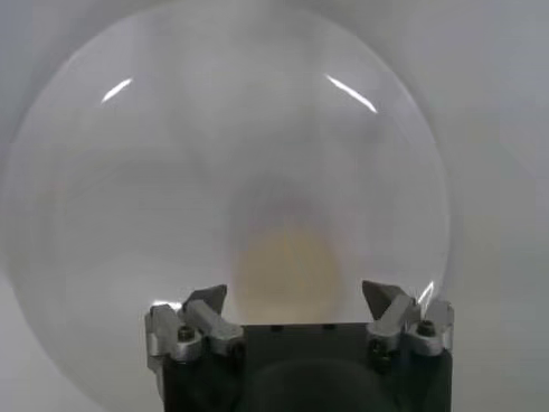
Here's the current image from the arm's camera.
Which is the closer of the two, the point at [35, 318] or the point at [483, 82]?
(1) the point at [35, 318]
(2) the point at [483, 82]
(1)
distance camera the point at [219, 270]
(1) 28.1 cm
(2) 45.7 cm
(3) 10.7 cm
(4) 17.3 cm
(1)
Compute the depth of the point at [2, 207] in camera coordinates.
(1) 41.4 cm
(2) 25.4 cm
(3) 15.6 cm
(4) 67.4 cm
(2)
